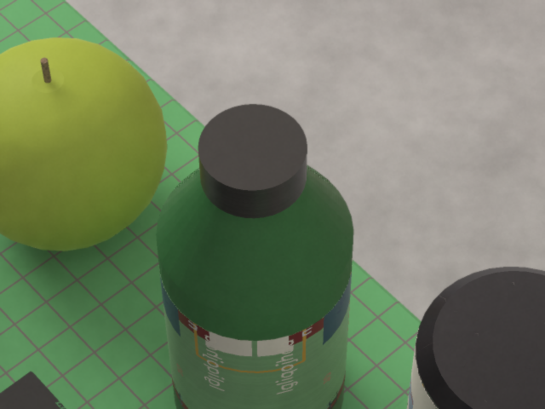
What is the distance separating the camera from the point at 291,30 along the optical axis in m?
1.475

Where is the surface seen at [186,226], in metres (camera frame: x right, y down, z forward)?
(-0.025, 0.006, 0.455)

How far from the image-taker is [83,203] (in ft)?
1.757

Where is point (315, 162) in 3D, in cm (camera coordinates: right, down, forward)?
(3.7, -3.7, 138.6)

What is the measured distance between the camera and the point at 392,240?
1337 millimetres

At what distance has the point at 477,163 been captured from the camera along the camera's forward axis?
4.541 ft

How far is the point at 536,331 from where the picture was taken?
403mm

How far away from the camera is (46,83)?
0.536 metres

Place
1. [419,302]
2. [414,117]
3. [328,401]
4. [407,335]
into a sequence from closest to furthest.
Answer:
[328,401] < [407,335] < [419,302] < [414,117]

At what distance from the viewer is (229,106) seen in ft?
4.669

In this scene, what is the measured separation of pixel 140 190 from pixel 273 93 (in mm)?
889

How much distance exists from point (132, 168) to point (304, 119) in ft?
2.881

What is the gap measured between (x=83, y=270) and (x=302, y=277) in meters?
0.145

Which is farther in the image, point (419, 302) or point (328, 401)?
point (419, 302)

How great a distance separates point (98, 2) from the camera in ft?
4.913

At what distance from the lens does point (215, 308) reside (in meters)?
0.454

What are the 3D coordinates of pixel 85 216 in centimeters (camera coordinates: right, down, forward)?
(-6.3, 0.4, 53.9)

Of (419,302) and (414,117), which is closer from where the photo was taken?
(419,302)

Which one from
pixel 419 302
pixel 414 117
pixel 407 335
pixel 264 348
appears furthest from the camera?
pixel 414 117

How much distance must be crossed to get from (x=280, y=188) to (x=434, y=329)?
60 mm

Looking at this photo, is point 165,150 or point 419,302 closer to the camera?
point 165,150

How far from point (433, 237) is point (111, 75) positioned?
2.692 feet

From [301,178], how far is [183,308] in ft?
0.193
